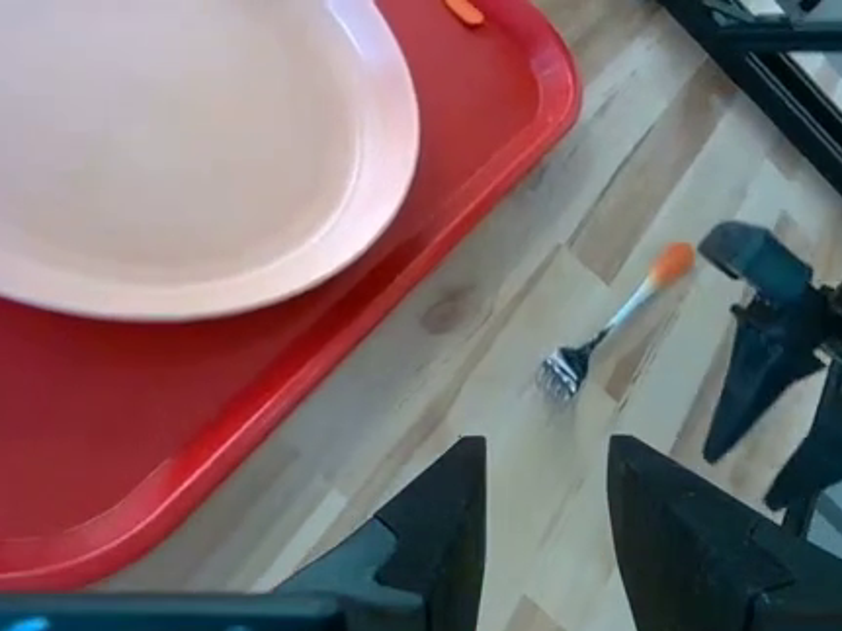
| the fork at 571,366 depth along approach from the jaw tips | 0.249 meters |
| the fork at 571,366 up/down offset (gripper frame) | down 0.075 meters |
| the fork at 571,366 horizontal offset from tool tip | right 0.032 meters |
